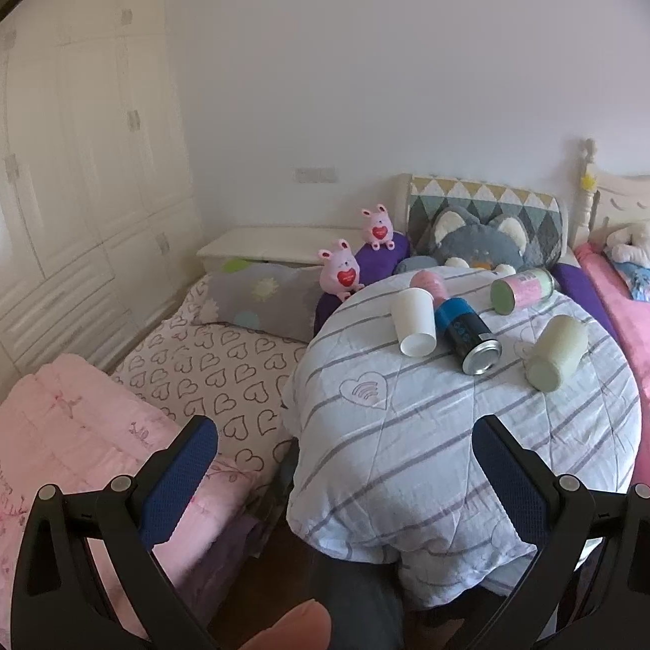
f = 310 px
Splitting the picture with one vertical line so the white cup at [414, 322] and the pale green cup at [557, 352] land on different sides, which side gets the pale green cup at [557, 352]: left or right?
right
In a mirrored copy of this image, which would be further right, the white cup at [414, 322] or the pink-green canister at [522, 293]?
the white cup
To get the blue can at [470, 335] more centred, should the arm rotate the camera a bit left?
no
